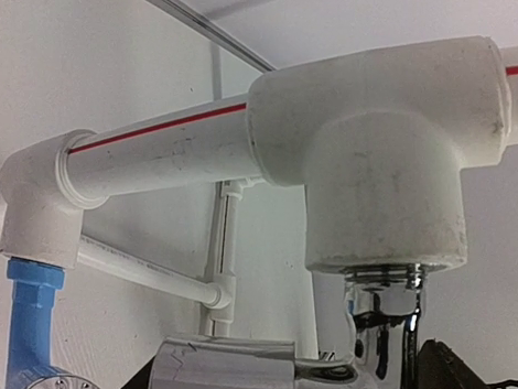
(1) Moving the center of a region of interest from the chrome faucet at 299,387 over to the blue faucet at 33,343, is the horizontal move to the right or left?
[A] left
[B] right
Solution: A
(2) Were the two exactly the same model, which would appear bigger in this gripper's view, the blue faucet at 33,343 or the chrome faucet at 299,387?
[A] the blue faucet
[B] the chrome faucet
Solution: B
(3) Which wording, closer to or farther from, turns 'the chrome faucet at 299,387 is ___ the lens than the pipes at 166,130' into an incorrect statement?
[A] closer to
[B] farther from
Solution: B
(4) If a caption for this image read 'the blue faucet at 33,343 is on the right, the chrome faucet at 299,387 is on the left', would the caption contain an error?
[A] yes
[B] no
Solution: A
(5) Hauling the tee fitting at 380,155 over to the pipes at 166,130, which side of the tee fitting at 380,155 is the trailing side, right or left?
[A] left
[B] right
Solution: B
